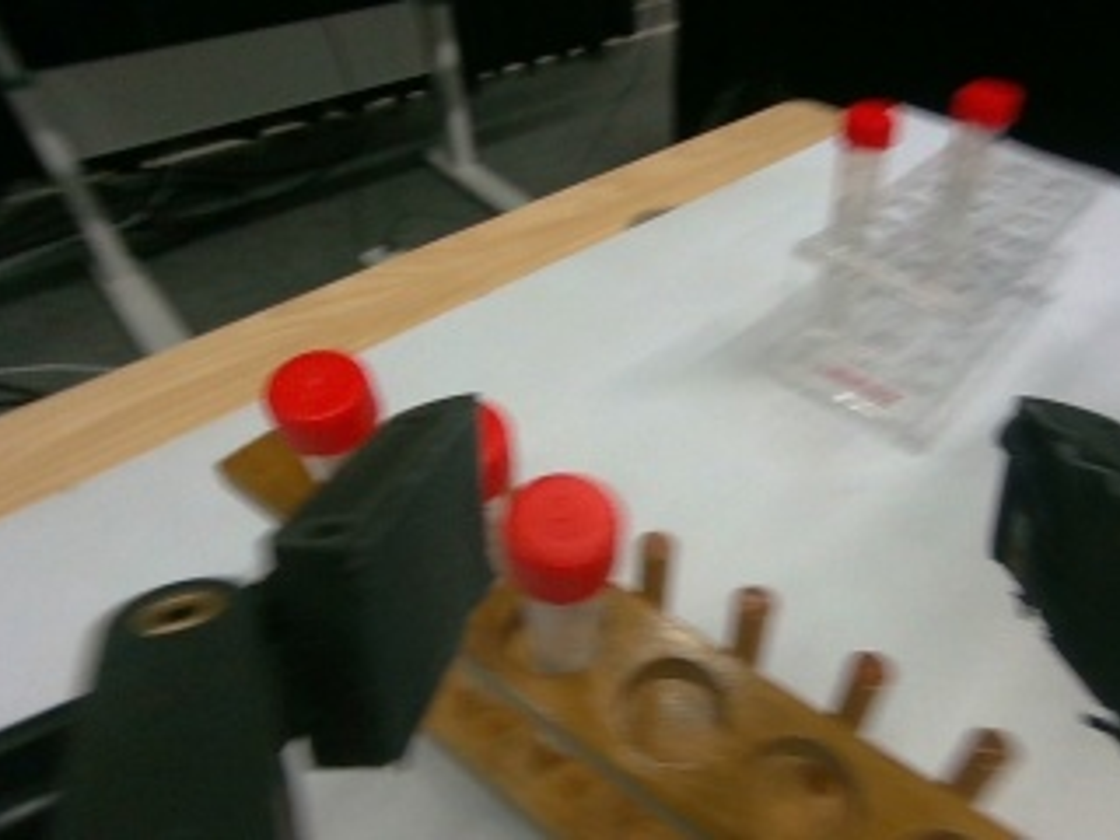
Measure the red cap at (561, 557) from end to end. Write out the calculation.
True size ~ 2.2 cm
Opposite edges: (561, 474), (561, 603)
Size in the image = 603 - 474 = 129 px
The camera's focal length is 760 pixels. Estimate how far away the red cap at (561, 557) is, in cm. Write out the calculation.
Depth = focal length * true size / size in the image = 760 * 2.2 / 129 = 13.0 cm
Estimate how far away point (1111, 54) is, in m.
0.940
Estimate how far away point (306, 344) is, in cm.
40.6
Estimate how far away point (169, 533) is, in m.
0.287
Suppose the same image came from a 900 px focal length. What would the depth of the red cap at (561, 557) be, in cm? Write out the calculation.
Depth = focal length * true size / size in the image = 900 * 2.2 / 129 = 15.3 cm
